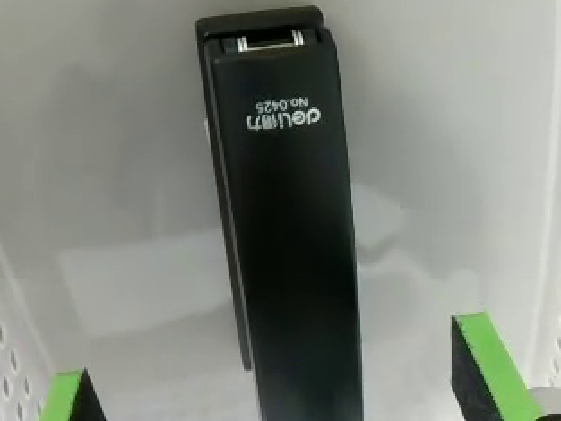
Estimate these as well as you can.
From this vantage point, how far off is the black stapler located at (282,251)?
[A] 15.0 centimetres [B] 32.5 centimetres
[A] 15.0 centimetres
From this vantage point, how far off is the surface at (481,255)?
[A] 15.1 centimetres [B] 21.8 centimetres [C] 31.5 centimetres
[B] 21.8 centimetres
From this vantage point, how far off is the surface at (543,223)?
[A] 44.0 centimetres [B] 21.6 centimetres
[B] 21.6 centimetres
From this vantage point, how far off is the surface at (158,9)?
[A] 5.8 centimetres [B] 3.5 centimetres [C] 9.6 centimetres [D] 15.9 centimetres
[D] 15.9 centimetres
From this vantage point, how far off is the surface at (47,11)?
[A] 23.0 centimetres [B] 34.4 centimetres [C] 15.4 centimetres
[C] 15.4 centimetres
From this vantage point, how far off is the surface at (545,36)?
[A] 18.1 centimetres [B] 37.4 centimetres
[A] 18.1 centimetres
